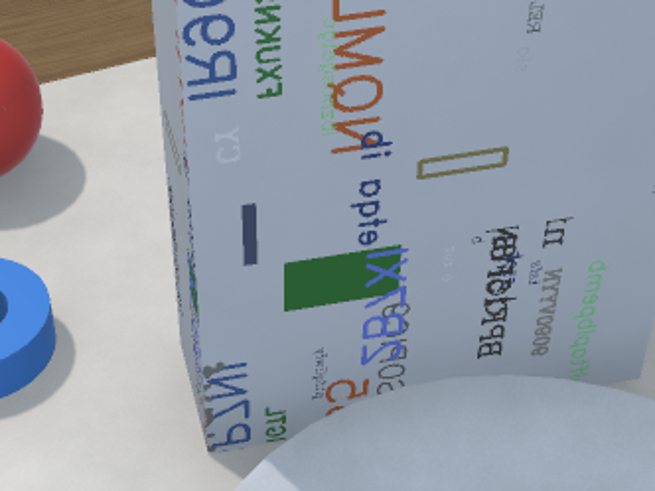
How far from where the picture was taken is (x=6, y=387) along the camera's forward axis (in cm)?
48.5

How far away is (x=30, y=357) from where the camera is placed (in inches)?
19.19

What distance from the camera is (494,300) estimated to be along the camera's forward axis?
45.4cm

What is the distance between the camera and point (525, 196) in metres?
0.427

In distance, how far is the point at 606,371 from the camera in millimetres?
492

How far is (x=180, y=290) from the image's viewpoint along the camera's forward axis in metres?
0.474

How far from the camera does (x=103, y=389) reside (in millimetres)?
492

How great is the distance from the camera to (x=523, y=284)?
0.452 meters

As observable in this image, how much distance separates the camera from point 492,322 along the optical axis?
0.460 meters
